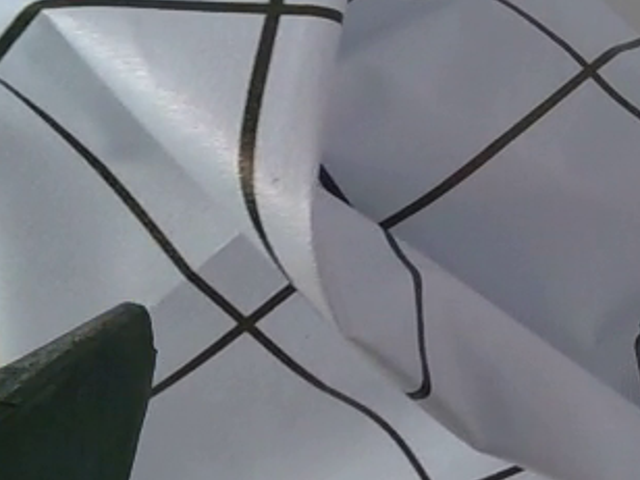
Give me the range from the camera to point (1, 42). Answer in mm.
185 mm
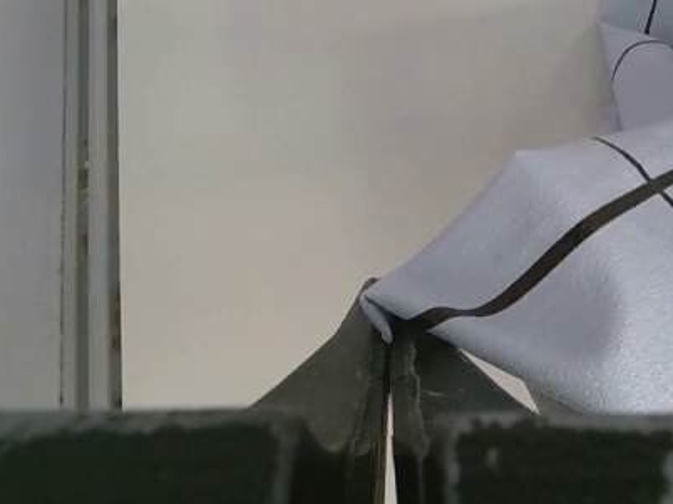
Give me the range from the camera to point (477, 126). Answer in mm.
388 mm
